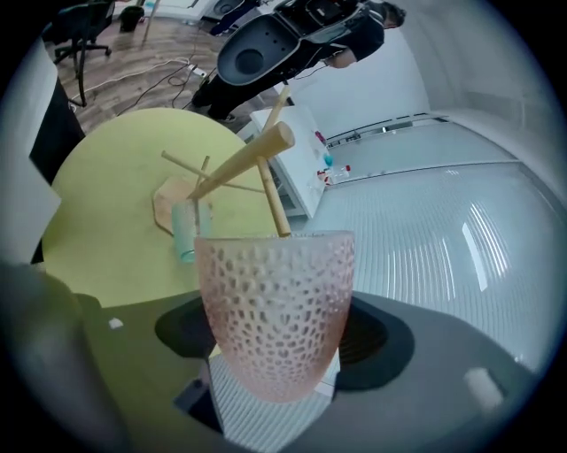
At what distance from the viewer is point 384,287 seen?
364mm

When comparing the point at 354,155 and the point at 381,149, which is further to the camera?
the point at 354,155

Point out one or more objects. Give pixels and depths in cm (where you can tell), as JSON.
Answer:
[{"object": "wooden mug tree", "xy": [236, 163], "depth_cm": 12.1}, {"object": "round yellow table", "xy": [106, 186]}, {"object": "pale green cup", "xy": [183, 229], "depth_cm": 20.9}, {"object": "pink dimpled translucent cup", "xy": [273, 297], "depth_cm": 4.8}]

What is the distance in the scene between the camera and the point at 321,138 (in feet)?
2.67

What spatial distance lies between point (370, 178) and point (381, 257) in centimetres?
63.0

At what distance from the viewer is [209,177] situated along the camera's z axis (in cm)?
16.0

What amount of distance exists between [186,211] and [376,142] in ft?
5.98

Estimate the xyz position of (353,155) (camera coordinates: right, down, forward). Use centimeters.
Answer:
(75.6, -71.3, 121.8)

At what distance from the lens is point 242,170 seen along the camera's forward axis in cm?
12.9

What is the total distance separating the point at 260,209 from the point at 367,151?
1.31 m

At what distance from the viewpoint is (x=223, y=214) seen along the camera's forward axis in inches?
15.94

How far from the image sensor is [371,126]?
1.86 m

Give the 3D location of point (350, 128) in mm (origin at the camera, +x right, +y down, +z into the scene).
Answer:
(1375, -1874, 2155)

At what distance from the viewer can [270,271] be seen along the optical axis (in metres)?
0.05

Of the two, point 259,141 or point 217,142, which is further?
point 217,142

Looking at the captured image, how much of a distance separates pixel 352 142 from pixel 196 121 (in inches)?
74.41

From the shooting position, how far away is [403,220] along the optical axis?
1.577ft
